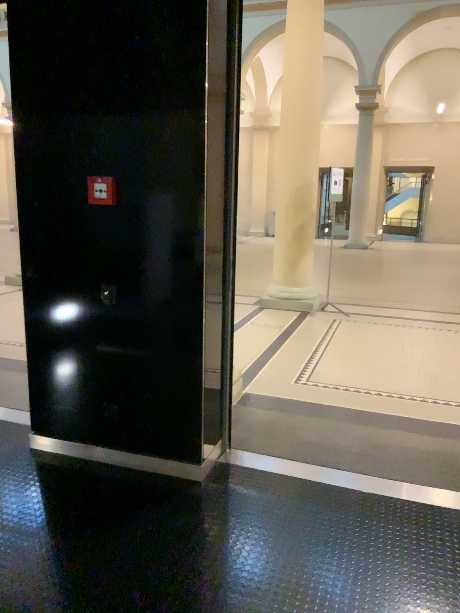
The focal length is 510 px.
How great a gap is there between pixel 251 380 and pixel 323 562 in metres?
2.03

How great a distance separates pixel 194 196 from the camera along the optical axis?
93.2 inches

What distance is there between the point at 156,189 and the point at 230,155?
0.45 meters

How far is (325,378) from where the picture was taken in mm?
4145

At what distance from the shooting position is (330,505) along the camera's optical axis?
8.03 feet

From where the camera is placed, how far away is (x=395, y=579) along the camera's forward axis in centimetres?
201

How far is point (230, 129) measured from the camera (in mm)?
2586

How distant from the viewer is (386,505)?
8.03ft

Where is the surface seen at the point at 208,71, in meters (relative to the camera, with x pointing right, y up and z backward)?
(-0.09, 1.00, -2.25)

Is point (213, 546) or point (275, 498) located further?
point (275, 498)

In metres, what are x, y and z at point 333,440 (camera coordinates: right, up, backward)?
(0.63, -0.85, -3.10)

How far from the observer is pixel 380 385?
399cm

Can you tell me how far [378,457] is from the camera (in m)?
2.90

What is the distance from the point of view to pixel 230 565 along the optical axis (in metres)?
2.07

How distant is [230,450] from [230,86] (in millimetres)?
1961

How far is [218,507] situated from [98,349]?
998 millimetres

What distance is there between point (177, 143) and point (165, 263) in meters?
0.56

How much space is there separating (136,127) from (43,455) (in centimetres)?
182

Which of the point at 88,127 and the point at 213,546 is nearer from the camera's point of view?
the point at 213,546

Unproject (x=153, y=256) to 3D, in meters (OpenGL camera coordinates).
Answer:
(-0.37, 0.21, -2.50)
